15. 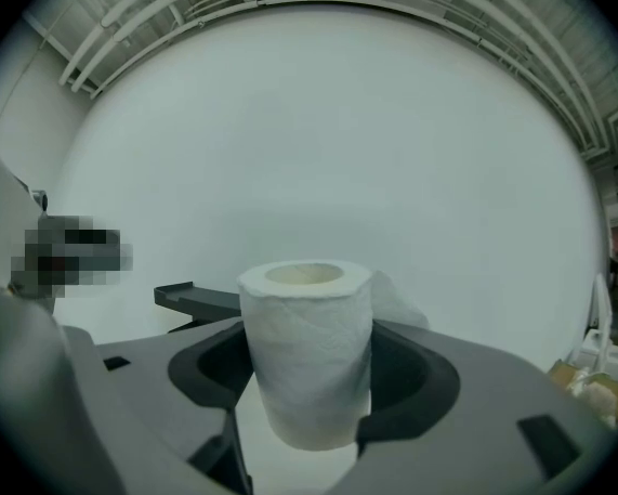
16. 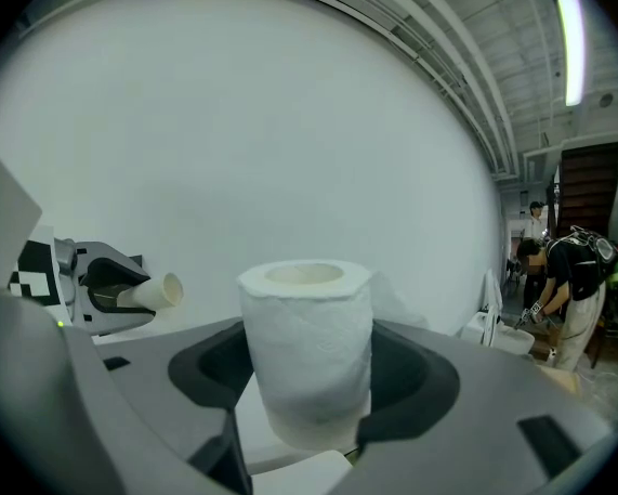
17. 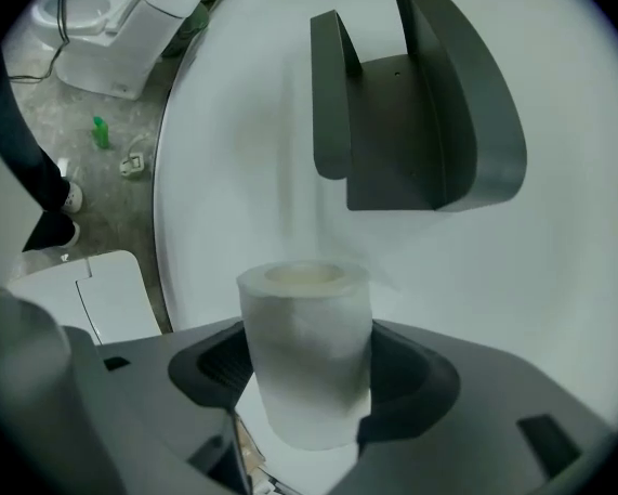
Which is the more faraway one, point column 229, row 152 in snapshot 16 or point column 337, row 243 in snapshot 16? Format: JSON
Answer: {"result": "point column 337, row 243 in snapshot 16"}
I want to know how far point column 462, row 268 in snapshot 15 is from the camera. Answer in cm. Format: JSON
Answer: {"result_cm": 24}
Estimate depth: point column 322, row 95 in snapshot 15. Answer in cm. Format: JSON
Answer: {"result_cm": 27}
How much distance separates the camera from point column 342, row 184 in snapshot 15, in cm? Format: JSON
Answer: {"result_cm": 27}
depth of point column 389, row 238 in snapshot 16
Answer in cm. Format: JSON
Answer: {"result_cm": 53}
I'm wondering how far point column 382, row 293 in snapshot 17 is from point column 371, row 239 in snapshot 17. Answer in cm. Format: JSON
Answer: {"result_cm": 6}
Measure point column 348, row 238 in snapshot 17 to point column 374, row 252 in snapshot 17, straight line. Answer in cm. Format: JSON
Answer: {"result_cm": 3}
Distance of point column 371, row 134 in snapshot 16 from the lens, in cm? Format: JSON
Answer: {"result_cm": 50}
